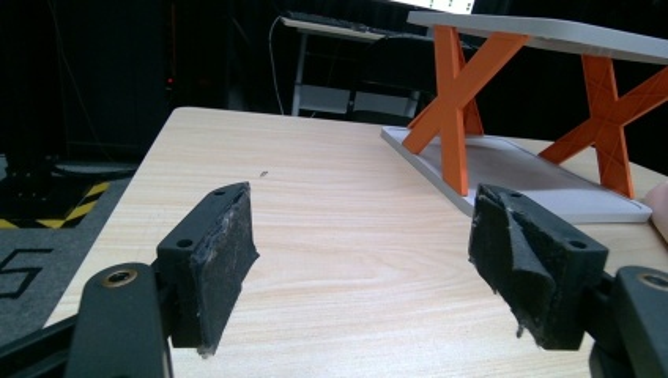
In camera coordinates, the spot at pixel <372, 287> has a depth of 21.7 cm.
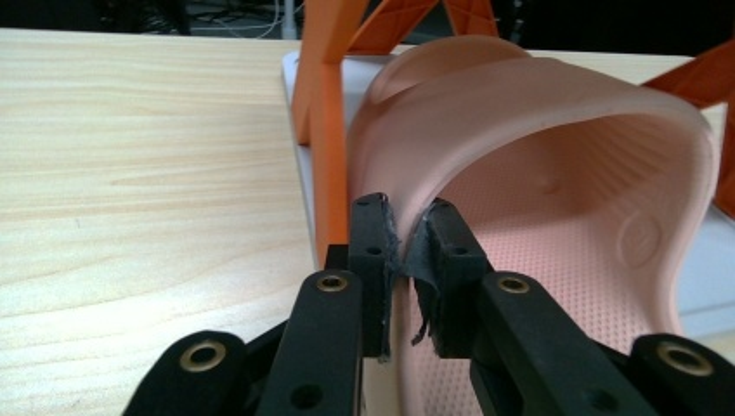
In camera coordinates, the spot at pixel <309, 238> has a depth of 18.2 cm.
